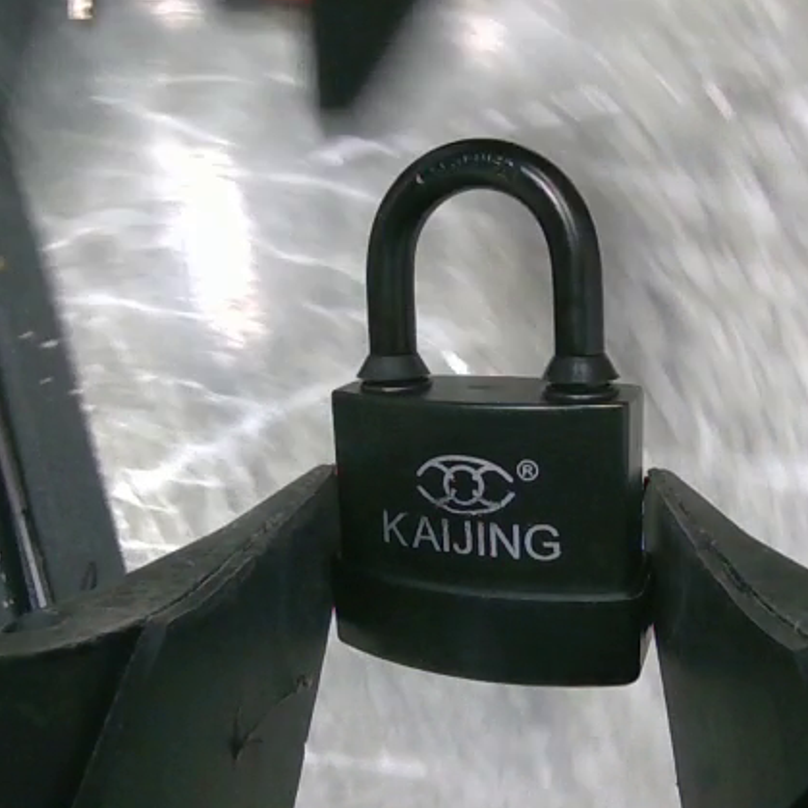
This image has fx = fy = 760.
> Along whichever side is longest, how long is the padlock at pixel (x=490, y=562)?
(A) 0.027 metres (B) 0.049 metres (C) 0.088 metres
C
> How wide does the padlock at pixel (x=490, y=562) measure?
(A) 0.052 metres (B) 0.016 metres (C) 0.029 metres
A
